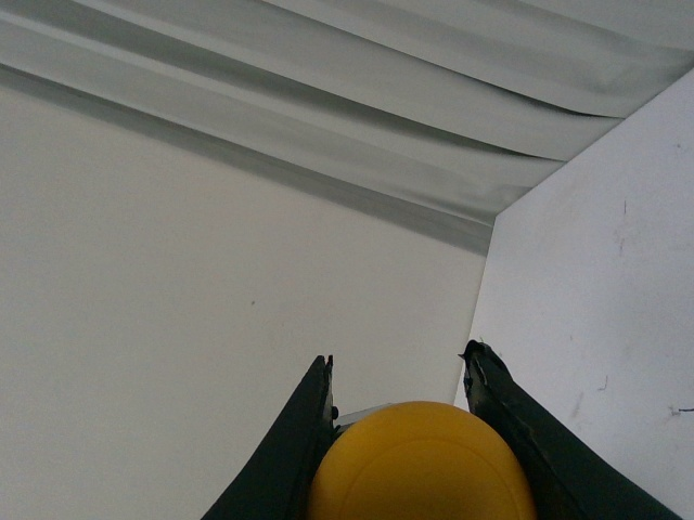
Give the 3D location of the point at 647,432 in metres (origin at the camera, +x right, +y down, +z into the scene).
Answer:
(0.266, 0.149, 0.378)

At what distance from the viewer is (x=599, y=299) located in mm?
502

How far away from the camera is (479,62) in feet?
1.649

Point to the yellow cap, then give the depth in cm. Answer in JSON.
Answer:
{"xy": [423, 467], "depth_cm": 6.7}

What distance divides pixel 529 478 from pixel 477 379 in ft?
0.075

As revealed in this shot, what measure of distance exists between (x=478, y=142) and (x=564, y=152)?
0.411 feet

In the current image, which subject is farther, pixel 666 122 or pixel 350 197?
pixel 350 197

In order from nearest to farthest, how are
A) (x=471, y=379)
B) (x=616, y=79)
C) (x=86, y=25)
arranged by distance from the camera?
(x=471, y=379), (x=616, y=79), (x=86, y=25)

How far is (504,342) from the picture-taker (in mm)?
697

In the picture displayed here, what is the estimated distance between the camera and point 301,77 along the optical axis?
590 millimetres

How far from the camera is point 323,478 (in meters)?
0.069

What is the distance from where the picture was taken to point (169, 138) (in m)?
0.853

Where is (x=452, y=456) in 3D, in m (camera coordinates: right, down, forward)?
(0.017, 0.030, 0.068)

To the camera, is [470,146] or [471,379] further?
[470,146]

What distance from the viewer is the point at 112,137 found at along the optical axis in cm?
84.2

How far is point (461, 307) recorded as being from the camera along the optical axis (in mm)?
858

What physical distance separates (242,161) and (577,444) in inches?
33.87

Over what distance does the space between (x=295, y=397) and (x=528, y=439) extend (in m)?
0.041
